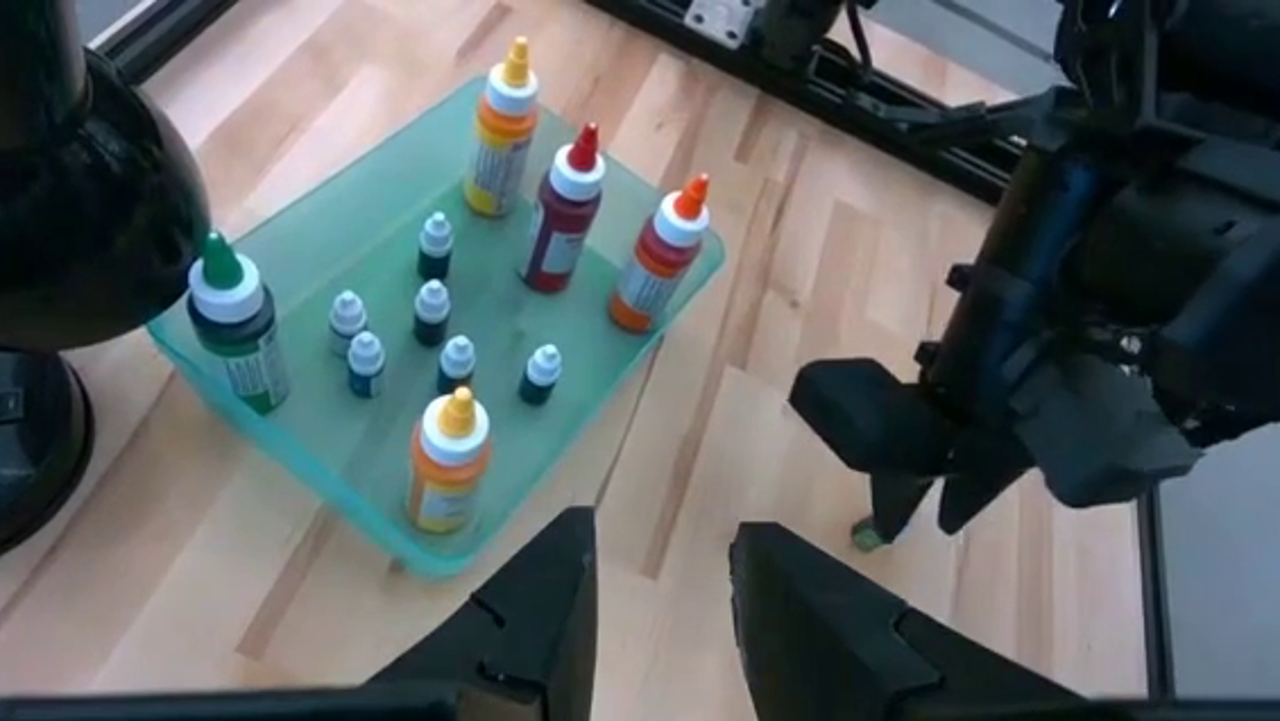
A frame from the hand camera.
If a robot asked for the item further left, in the camera's view, chose wrongly, which did it take, the red-labelled bottle at x=567, y=200 or the green cap at x=220, y=259?
the red-labelled bottle

Suppose a haze effect is added that grows stronger toward the bottom of the picture; which of the yellow cap at x=456, y=416 or the green cap at x=220, y=259 looks hazier?
the yellow cap

If the image were flipped left-to-right, on which side of the yellow cap at x=456, y=416 would the orange cap at x=694, y=196 be, left or right?
left

If the green cap at x=220, y=259 and the red-labelled bottle at x=567, y=200 swapped places, which way would the green cap at x=220, y=259 have to move across the image, left or right?
right

If the photo is trimmed a little at a time from the bottom, which of the red-labelled bottle at x=567, y=200 or the yellow cap at x=456, y=416 gets cut off first?
the yellow cap

If a divider were set up midway between the orange cap at x=694, y=196 and the yellow cap at x=456, y=416, which compartment would the yellow cap at x=456, y=416 end up in, from the camera's view: left or right?
left

